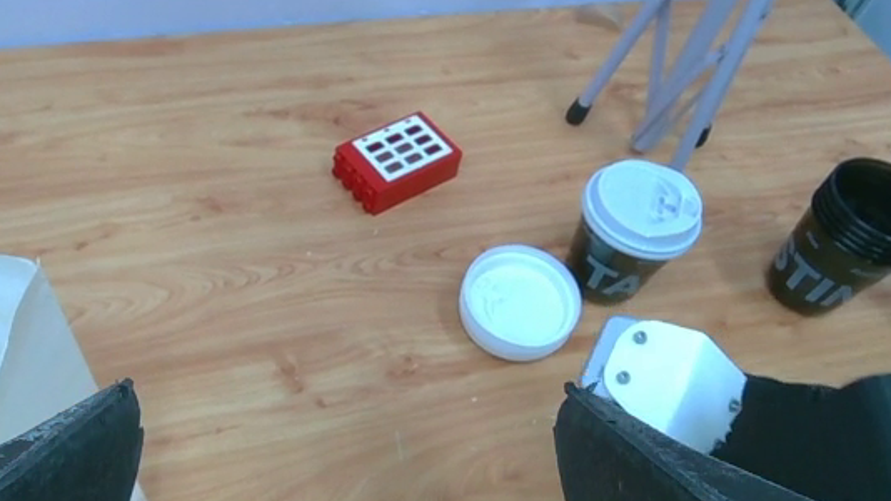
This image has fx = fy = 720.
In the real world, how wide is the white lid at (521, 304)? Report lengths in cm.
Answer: About 9.4 centimetres.
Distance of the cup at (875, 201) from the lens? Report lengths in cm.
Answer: About 58.2 centimetres.
